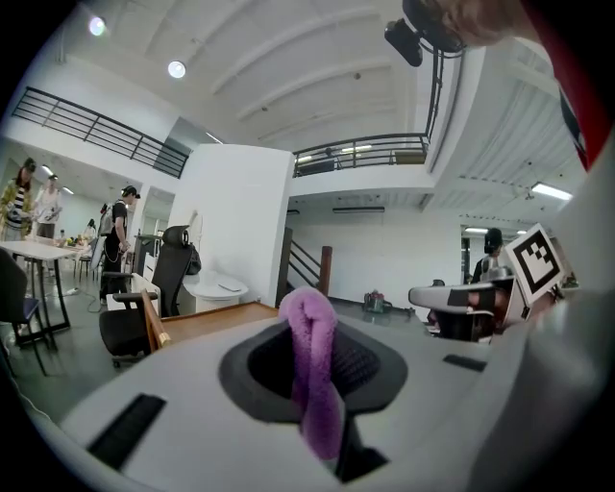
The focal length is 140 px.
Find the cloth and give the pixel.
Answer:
(312, 370)

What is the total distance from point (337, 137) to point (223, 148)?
172.93 inches

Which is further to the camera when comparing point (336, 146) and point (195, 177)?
point (336, 146)

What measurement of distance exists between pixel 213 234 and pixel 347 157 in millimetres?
2950

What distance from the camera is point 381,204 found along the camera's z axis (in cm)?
322.9

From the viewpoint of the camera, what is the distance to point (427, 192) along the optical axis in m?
2.009

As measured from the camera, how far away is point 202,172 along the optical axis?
218.2 cm

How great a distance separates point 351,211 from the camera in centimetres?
307.2

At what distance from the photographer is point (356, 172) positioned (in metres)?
2.405

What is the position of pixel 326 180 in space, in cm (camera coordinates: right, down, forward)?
(33.6, -123.8, 261.5)

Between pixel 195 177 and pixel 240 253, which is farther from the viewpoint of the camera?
pixel 195 177

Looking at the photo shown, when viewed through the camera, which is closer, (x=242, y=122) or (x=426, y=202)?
(x=426, y=202)

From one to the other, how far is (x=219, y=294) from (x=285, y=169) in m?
1.140

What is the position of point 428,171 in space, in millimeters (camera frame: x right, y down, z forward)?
(1959, -1208, 1827)

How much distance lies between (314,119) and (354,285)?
545.1 cm

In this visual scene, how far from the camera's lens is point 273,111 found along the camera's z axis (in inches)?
151.87

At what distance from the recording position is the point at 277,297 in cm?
119.5

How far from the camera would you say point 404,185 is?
204.5 centimetres
